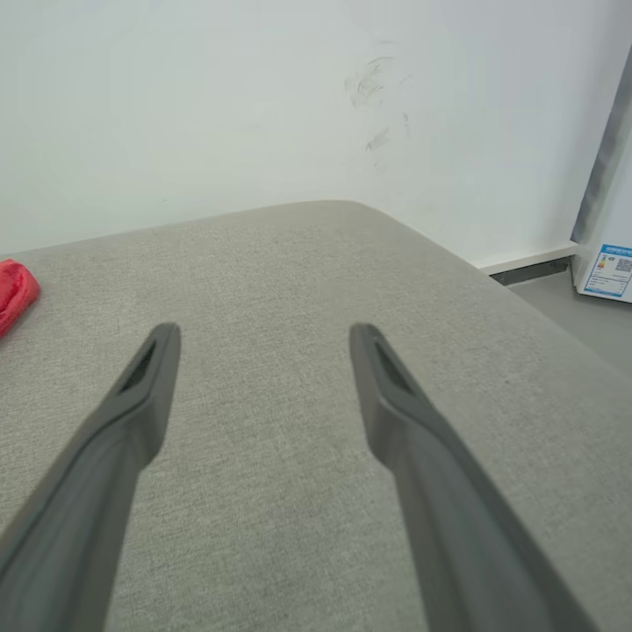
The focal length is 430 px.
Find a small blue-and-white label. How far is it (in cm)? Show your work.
Position in the image: (614, 266)
Edge pixels: (601, 294), (623, 247)
Size in the image = sqrt((623 - 601)^2 + (294 - 247)^2) = 52 px
Physical size: about 9.8 cm
Depth = focal length * physical size / size in the image = 430 * 9.8 / 52 = 81.0 cm
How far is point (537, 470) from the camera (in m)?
0.222
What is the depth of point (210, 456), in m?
0.231
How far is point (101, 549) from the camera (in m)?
0.064
